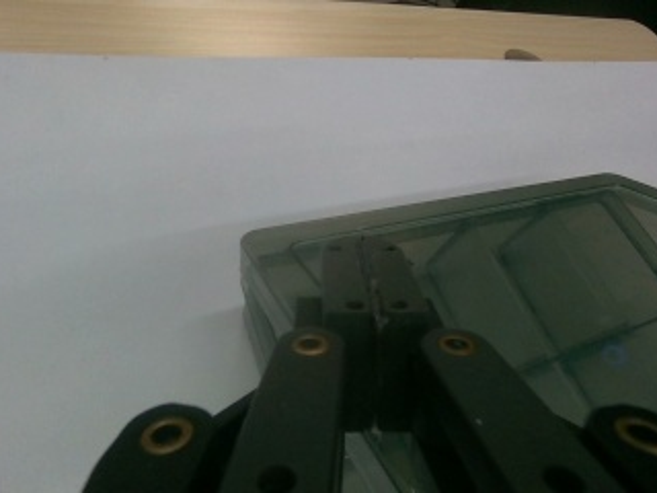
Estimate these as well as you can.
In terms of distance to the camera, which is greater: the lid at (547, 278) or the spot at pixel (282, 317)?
the lid at (547, 278)
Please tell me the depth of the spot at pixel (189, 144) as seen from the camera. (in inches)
8.9 in
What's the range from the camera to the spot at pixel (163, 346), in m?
0.171 m
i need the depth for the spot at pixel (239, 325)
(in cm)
18.4 cm
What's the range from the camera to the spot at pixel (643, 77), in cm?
41.0 cm
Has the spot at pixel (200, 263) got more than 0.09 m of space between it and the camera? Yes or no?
yes
